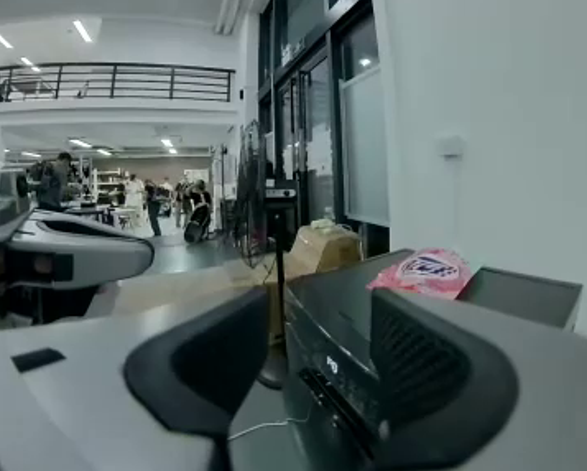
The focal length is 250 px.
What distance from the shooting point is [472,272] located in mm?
556

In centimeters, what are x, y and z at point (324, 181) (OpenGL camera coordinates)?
(31.9, 54.2, -248.8)

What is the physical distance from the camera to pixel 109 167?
4912 mm

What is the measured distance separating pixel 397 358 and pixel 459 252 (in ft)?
3.504

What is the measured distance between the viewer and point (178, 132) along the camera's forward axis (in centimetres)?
482.4

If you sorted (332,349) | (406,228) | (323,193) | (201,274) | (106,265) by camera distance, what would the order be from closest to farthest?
1. (106,265)
2. (332,349)
3. (406,228)
4. (323,193)
5. (201,274)

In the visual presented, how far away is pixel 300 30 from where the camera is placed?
247.5 centimetres

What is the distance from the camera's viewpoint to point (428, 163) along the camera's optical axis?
0.990 meters

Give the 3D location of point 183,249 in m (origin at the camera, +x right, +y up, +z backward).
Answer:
(-1.765, -0.271, -3.948)

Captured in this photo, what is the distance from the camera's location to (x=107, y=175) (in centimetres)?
486.2

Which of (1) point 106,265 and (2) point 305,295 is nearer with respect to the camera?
(1) point 106,265

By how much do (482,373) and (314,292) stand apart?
60.4 cm

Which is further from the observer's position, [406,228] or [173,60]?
[173,60]

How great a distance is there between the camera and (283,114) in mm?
3314

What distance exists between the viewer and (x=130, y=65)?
375.8 centimetres

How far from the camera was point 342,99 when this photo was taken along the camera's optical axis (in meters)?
2.003

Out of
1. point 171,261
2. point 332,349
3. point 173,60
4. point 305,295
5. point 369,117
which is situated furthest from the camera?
point 173,60

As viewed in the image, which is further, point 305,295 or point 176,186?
point 176,186

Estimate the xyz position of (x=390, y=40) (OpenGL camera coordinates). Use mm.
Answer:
(510, 1013, -981)

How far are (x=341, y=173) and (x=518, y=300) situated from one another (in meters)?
1.902

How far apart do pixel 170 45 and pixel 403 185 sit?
5497 millimetres

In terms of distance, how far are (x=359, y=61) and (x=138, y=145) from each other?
5.445 metres

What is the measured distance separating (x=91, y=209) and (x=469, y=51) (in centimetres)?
523.2
